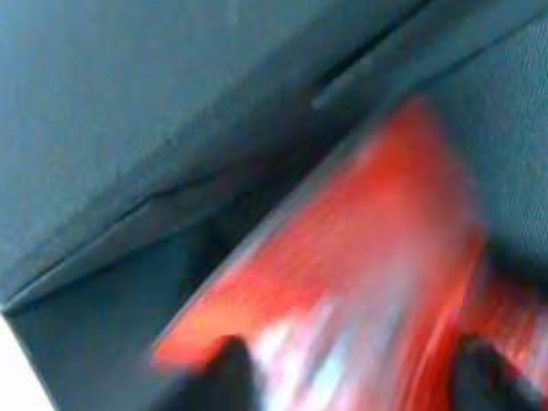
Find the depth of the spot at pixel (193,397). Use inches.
3.0 inches

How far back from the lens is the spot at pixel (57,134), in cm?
11.4 centimetres

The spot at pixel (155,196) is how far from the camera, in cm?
11.2 centimetres

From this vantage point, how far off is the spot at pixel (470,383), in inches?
3.0 inches

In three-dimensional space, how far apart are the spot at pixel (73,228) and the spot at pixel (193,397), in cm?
5.4 centimetres

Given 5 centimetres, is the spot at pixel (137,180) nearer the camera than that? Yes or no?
no

